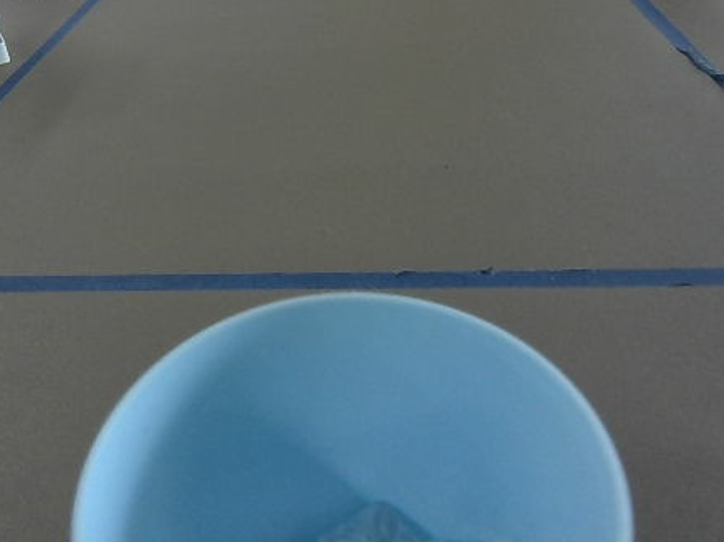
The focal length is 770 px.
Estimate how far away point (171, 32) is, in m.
0.539
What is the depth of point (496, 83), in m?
0.421
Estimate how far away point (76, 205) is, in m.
0.351
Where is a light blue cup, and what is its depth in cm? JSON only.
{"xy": [304, 410], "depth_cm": 14.9}
